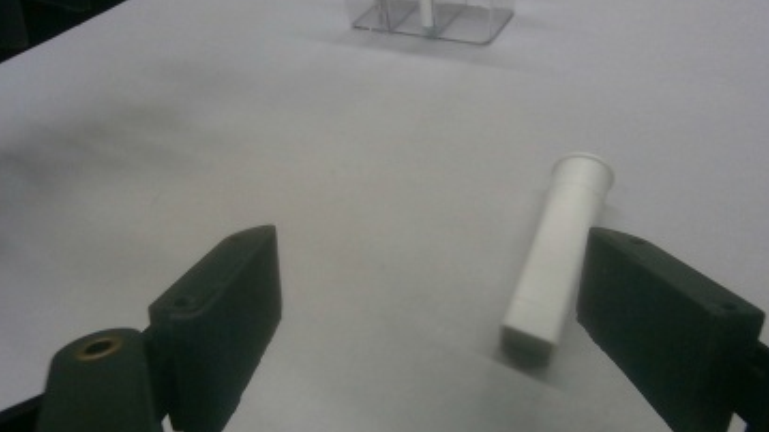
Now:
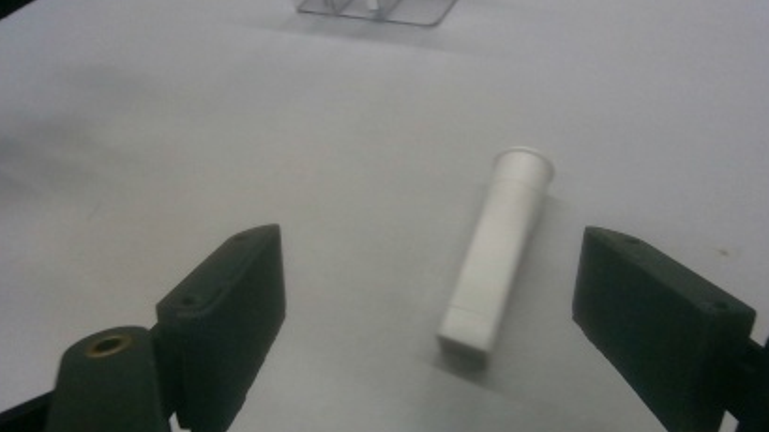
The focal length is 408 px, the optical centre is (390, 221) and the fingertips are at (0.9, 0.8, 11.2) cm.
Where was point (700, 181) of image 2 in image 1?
[762, 193]
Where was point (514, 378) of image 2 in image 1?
[577, 376]
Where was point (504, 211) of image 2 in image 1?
[567, 212]
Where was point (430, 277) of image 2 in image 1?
[488, 274]
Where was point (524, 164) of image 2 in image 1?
[585, 169]
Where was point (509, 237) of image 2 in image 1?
[572, 237]
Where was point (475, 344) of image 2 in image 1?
[542, 335]
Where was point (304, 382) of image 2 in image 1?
[360, 370]
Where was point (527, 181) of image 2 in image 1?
[589, 184]
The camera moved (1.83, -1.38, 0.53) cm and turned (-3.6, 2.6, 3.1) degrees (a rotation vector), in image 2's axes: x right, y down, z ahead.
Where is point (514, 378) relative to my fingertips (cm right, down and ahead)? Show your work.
Match in image 1: (577, 376)
Lens distortion: small
With the camera's turn undone = (577, 376) rotated by (3.6, -2.6, -3.1) degrees = (559, 335)
Disparity in x = 559 − 514 = 45 px
Pixels from centre = 559 − 390 = 169 px
Depth = (focal length × move right − pixels from centre × move ahead) ÷ disparity = (408 × 1.83 − 169 × 0.53) ÷ 45 = (746.64 − 89.57) ÷ 45 = 657.07 ÷ 45 = 14.6 cm
Right of the camera = (x − centre x) × depth ÷ focal length = (514 − 390) × 14.6 ÷ 408 = 4.4 cm
Down from the camera = (y − centre y) × depth ÷ focal length = (378 − 221) × 14.6 ÷ 408 = 5.6 cm
Offset = (right, down, depth) − fingertips = (4.4, 5.6, 14.6) − (0.9, 0.8, 11.2) = (3.5, 4.8, 3.4) cm
Would the fingertips close on that exact spot? no
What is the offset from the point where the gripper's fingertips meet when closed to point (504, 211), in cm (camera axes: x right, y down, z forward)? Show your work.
Match in image 1: (567, 212)
Lens distortion: small
With the camera's turn undone = (567, 212) rotated by (3.6, -2.6, -3.1) degrees = (545, 178)
Disparity in x = 545 − 504 = 41 px
Pixels from centre = 545 − 390 = 155 px
Depth = (focal length × move right − pixels from centre × move ahead) ÷ disparity = (408 × 1.83 − 155 × 0.53) ÷ 41 = (746.64 − 82.15) ÷ 41 = 664.49 ÷ 41 = 16.2 cm
Right of the camera = (x − centre x) × depth ÷ focal length = (504 − 390) × 16.2 ÷ 408 = 4.5 cm
Down from the camera = (y − centre y) × depth ÷ focal length = (211 − 221) × 16.2 ÷ 408 = -0.4 cm
Offset = (right, down, depth) − fingertips = (4.5, -0.4, 16.2) − (0.9, 0.8, 11.2) = (3.6, -1.2, 5.0) cm
Would the fingertips close on that exact spot? no
